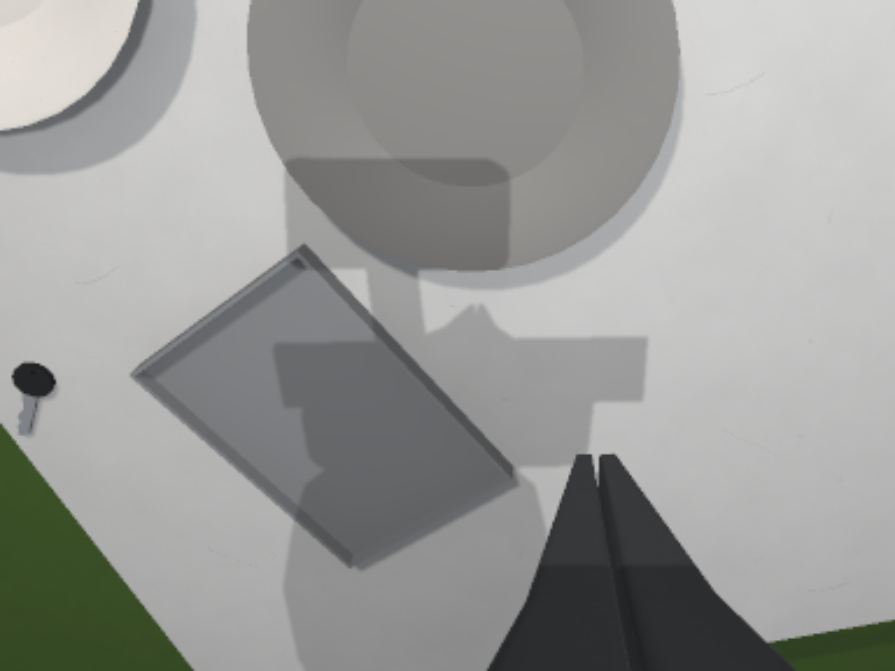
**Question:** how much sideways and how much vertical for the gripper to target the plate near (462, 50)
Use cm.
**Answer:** left by 3.3 and up by 2.4

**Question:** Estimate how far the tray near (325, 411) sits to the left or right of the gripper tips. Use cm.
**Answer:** left by 12.4

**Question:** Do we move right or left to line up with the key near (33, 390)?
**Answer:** left

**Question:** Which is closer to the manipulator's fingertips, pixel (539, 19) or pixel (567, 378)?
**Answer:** pixel (539, 19)

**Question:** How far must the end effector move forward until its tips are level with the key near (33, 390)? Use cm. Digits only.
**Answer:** 26.7

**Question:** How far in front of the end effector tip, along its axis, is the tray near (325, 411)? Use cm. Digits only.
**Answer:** 25.9

